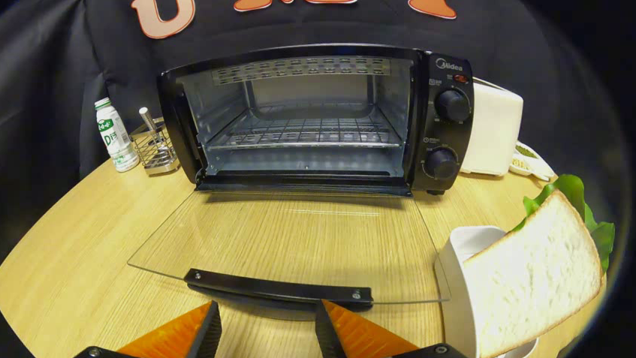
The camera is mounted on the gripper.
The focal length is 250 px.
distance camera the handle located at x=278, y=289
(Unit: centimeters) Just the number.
15.7
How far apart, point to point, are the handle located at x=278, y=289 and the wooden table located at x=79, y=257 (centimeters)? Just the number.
30.0
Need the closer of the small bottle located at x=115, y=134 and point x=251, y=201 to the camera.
point x=251, y=201
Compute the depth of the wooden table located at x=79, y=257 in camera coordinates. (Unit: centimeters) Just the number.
20.0
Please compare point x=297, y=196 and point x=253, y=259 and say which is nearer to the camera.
point x=253, y=259
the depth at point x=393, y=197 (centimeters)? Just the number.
26.6
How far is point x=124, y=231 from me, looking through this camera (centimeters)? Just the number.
24.7
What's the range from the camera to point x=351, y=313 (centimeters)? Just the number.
12.0
